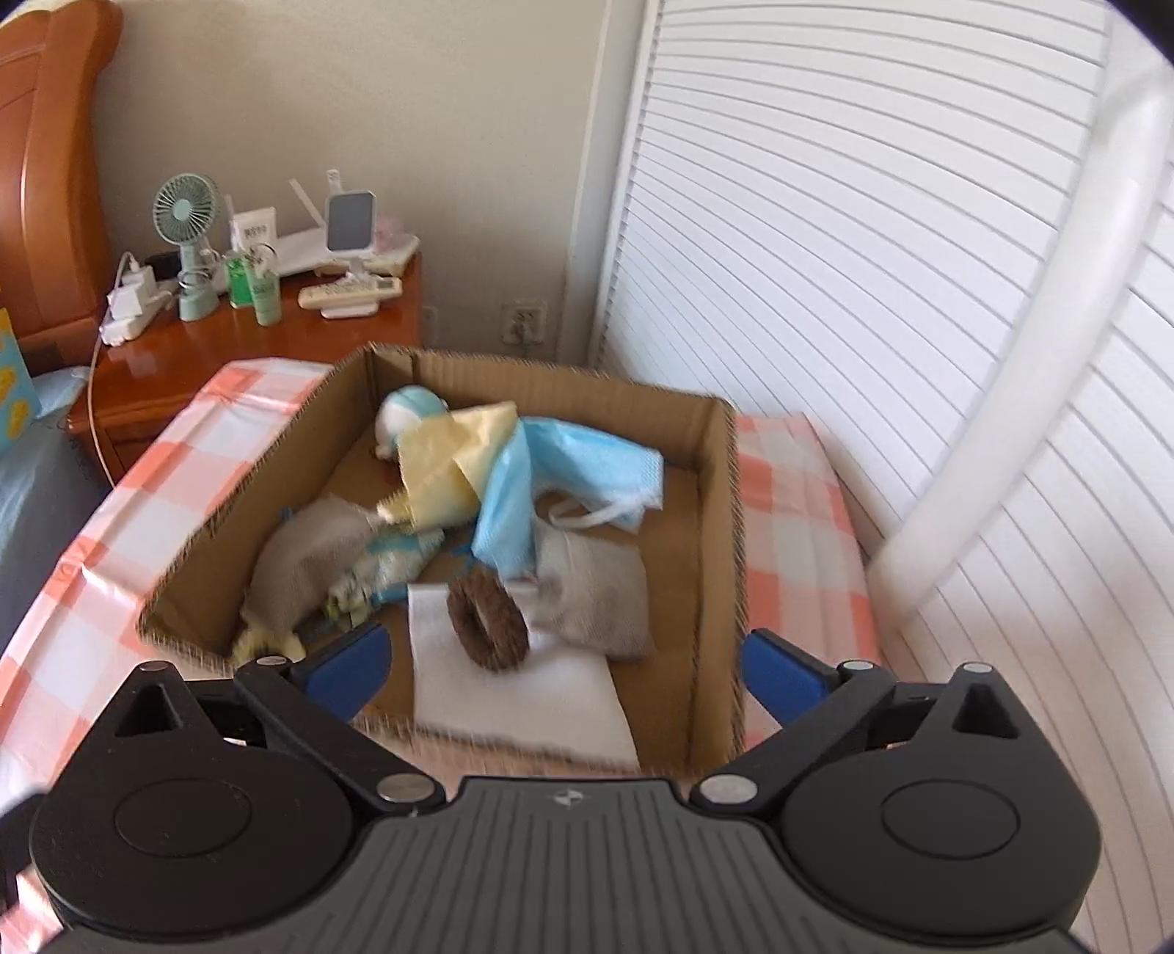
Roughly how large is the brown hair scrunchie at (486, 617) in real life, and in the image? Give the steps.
True span ≈ 4.6 cm
Edge pixels: (463, 578), (513, 668)
Span in the image = √((513 − 463)² + (668 − 578)²) = 103 px
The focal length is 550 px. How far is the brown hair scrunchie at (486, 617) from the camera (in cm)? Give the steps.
Distance from the camera = focal length × true span ÷ span in the image = 550 × 4.6 ÷ 103 = 24.6 cm
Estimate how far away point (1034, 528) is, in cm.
21.7
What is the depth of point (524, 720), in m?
0.221
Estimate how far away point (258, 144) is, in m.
0.629
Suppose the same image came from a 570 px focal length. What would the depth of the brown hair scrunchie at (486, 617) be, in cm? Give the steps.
Distance from the camera = focal length × true span ÷ span in the image = 570 × 4.6 ÷ 103 = 25.5 cm
